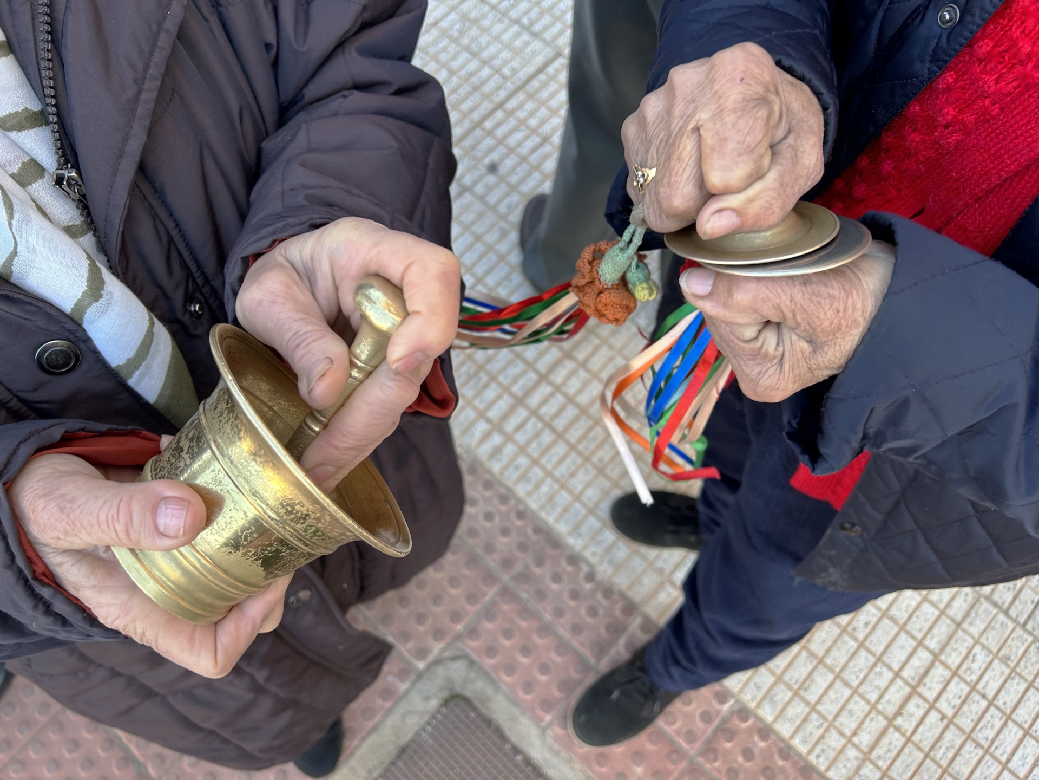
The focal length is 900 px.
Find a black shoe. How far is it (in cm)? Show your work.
Location: (619, 704)
Opposite edges: (574, 735), (651, 680)
Apparent size = sqrt((651 - 574)^2 + (735 - 680)^2) = 95 px
Real size ≈ 13.0 cm
Distance from the camera = focal length * real size / apparent size = 900 * 13.0 / 95 = 123.2 cm
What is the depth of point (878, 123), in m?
0.713
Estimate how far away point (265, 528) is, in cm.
60.5
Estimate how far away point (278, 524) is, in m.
0.595
